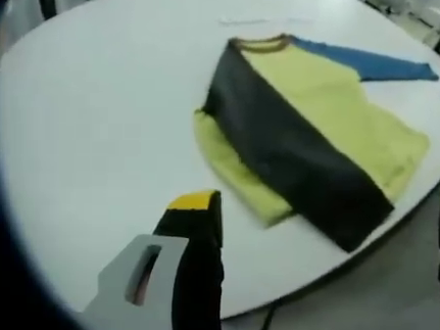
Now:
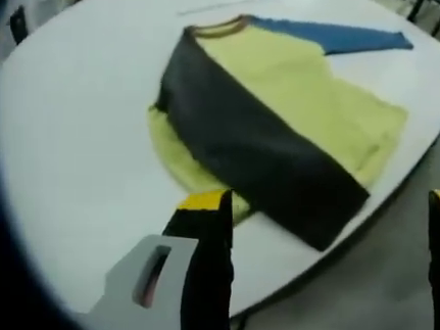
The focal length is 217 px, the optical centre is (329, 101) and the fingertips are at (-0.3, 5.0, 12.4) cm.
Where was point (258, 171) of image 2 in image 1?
[299, 178]
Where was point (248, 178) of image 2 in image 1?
[290, 183]
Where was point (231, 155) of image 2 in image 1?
[275, 162]
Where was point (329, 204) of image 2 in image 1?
[359, 213]
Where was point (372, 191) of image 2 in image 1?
[396, 205]
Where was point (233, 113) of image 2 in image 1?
[279, 126]
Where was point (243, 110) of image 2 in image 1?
[288, 124]
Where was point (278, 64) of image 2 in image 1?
[319, 86]
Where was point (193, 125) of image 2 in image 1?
[241, 131]
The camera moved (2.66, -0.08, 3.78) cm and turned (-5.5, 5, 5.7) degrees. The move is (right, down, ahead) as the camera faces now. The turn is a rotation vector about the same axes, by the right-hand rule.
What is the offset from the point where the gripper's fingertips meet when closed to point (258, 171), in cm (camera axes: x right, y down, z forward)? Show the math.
In image 1: (299, 178)
Lens distortion: too large to triangulate
Depth by eye ≈ 20.6 cm
Right of the camera ≈ -7.3 cm
Down from the camera ≈ 7.1 cm
From the fingertips = (right, down, depth) - fingertips = (-7.3, 7.1, 20.6) - (-0.3, 5.0, 12.4) = (-7.0, 2.1, 8.2) cm
Is that point where the fingertips would close? no
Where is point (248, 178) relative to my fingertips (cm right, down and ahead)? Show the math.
In image 1: (290, 183)
Lens distortion: too large to triangulate
Depth by eye ≈ 19.8 cm
Right of the camera ≈ -8.2 cm
Down from the camera ≈ 7.7 cm
From the fingertips = (right, down, depth) - fingertips = (-8.2, 7.7, 19.8) - (-0.3, 5.0, 12.4) = (-7.9, 2.7, 7.4) cm
Is that point where the fingertips would close? no
